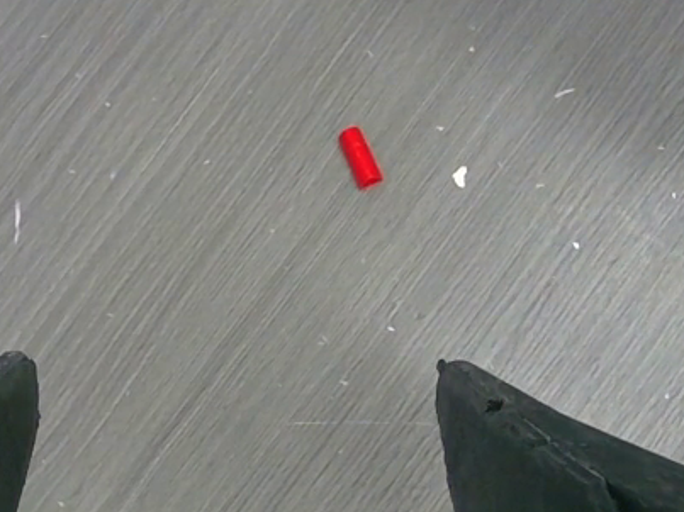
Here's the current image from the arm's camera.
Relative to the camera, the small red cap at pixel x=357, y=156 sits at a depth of 37.2 centimetres.
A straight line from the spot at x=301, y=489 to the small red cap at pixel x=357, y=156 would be 16.5 centimetres long.
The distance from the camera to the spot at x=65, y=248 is 38.7 centimetres.
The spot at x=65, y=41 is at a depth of 41.4 centimetres.
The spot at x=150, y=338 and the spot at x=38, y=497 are 10.1 centimetres apart.
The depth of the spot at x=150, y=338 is 37.2 centimetres.
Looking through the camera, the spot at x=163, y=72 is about 40.3 centimetres away.
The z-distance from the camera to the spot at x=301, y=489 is 34.9 centimetres.
